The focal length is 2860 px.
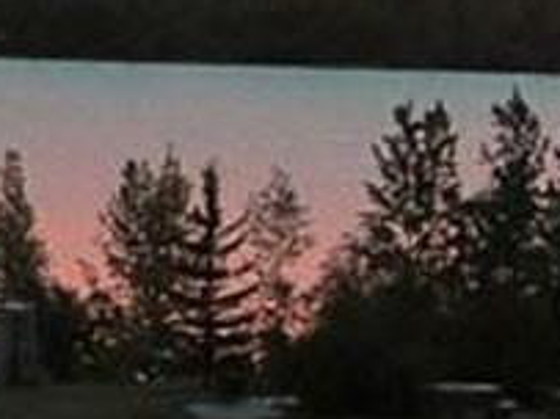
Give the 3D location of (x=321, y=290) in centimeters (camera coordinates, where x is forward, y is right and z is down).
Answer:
(5126, 74, 145)

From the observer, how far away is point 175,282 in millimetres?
61466

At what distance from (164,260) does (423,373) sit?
26520mm

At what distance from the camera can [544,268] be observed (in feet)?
167

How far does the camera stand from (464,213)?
6053 cm

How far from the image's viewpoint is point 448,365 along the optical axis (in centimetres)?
3808

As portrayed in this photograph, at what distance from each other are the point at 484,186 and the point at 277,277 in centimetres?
586

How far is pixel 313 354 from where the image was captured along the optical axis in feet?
114

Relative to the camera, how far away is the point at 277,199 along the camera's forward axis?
65173 millimetres

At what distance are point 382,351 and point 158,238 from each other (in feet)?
94.0

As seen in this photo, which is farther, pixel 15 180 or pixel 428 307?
pixel 15 180

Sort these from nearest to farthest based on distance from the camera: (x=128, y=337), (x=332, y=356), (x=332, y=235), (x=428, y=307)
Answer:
(x=332, y=356)
(x=428, y=307)
(x=128, y=337)
(x=332, y=235)

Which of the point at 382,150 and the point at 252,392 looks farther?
the point at 382,150

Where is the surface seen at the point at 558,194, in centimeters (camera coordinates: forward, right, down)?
(5204, 507, -27)

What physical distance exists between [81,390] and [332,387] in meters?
5.01

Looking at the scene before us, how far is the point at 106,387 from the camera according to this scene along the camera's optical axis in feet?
127

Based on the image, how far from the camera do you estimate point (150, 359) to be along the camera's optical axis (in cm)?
5711

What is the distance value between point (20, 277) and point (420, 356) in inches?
1064

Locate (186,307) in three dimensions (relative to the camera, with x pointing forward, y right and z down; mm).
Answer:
(60727, -1981, 2068)

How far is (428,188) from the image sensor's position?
64.6 m

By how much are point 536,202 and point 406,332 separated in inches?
810

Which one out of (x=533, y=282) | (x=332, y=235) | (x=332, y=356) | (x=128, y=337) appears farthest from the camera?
(x=332, y=235)

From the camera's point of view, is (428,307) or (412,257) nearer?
(428,307)
